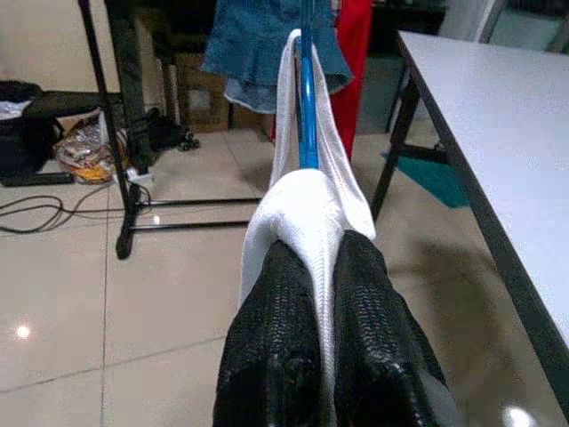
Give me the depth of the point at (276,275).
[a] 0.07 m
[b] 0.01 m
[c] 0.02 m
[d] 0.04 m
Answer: a
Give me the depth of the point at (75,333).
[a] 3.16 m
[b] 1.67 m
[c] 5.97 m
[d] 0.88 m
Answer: d
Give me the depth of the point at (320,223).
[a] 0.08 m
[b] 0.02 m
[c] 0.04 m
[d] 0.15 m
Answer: a
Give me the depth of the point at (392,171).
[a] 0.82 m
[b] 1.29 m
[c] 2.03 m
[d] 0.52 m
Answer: a
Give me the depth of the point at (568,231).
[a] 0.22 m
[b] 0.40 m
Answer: a
